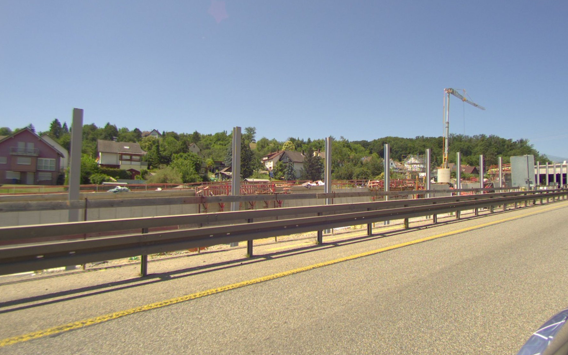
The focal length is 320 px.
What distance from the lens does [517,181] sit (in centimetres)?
2106

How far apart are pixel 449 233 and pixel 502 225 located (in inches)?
125

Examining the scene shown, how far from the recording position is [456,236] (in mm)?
8545

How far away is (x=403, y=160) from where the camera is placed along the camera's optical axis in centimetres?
7859

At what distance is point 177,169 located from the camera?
6945 cm

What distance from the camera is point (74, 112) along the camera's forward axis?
8568 mm

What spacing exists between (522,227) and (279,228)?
30.1 metres

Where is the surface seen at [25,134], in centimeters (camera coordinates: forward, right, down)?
(6133, -4930, -791)

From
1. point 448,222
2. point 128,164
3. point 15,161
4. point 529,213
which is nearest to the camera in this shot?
point 448,222

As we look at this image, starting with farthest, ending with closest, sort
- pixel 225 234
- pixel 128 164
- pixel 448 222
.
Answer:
pixel 128 164 > pixel 225 234 > pixel 448 222

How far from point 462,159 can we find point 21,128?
7315 centimetres

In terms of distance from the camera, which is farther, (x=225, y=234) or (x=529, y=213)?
(x=225, y=234)

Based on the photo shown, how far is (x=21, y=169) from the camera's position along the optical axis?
6000cm

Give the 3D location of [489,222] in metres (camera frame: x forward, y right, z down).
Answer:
(11.20, 7.26, 1.53)

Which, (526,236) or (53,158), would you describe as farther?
(53,158)

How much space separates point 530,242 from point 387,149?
11.2m

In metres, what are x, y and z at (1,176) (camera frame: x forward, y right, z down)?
(59.34, -52.11, -0.23)

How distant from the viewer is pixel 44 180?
206 ft

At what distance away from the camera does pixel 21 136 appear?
61028mm

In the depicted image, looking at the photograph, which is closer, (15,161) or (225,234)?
(225,234)

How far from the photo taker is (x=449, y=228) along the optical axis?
998cm

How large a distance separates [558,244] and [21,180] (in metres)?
77.5

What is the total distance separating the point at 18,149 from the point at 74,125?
68725mm
